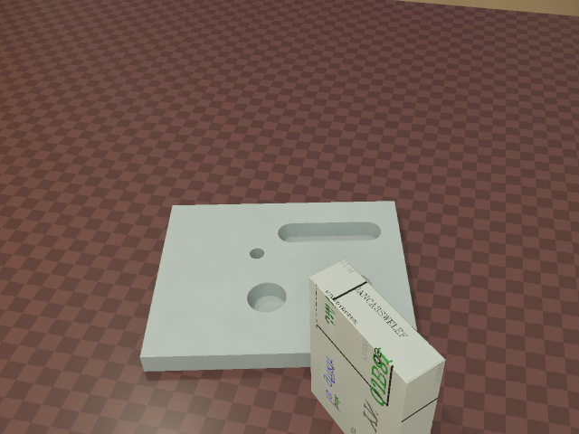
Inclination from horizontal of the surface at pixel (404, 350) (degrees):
0°
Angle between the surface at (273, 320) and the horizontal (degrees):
0°
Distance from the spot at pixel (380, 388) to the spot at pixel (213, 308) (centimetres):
16.4 centimeters
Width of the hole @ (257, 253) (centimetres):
1.1 centimeters
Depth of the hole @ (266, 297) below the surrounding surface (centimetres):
1.4 centimeters
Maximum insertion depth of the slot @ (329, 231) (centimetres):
1.5 centimeters
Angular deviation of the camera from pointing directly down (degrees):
48°
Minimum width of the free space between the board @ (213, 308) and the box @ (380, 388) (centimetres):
0.6 centimeters
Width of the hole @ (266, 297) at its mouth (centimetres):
2.8 centimeters
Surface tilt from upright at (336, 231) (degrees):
1°
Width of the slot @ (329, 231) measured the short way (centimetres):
2.2 centimeters
